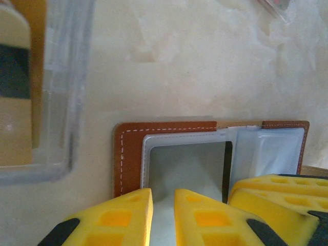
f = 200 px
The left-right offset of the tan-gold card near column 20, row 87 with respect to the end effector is 0.046 meters to the left.
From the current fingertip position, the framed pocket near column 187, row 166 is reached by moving 0.013 meters to the right, 0.007 meters up and 0.015 meters forward.
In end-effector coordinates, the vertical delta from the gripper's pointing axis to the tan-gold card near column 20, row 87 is 0.055 meters up.
